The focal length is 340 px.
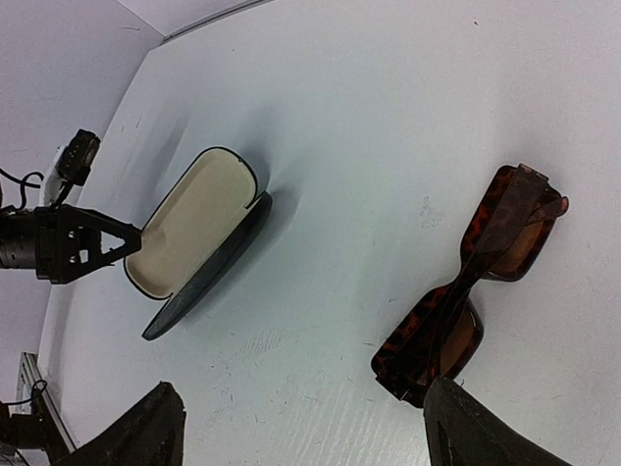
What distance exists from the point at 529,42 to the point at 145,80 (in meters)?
0.602

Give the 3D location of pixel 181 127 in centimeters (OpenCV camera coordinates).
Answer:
(-16.1, -13.3, 38.9)

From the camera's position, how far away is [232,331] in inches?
10.00

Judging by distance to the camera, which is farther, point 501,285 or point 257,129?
point 257,129

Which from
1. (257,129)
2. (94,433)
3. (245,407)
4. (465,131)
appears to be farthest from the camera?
(94,433)

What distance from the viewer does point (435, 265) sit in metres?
0.190

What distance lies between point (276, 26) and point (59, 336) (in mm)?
588

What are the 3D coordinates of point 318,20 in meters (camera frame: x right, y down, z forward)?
(0.010, -0.231, 0.318)

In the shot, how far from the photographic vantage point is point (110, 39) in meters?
0.543

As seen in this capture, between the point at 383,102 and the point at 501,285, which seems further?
the point at 383,102

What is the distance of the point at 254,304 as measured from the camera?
250 millimetres

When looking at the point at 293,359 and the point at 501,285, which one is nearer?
the point at 501,285

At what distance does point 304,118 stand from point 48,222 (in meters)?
0.240

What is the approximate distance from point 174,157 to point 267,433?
0.316 meters

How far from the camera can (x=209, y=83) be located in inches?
15.37

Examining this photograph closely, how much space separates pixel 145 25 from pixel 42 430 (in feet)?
2.740

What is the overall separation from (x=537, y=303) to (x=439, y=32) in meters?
0.219

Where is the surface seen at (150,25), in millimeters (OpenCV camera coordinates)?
(-356, -467, 600)

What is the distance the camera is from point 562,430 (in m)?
0.122

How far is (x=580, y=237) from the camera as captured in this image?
0.147 m

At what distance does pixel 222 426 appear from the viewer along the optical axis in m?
0.233

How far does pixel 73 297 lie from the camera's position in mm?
447

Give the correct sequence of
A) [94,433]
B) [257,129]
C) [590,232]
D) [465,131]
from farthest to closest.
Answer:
[94,433]
[257,129]
[465,131]
[590,232]
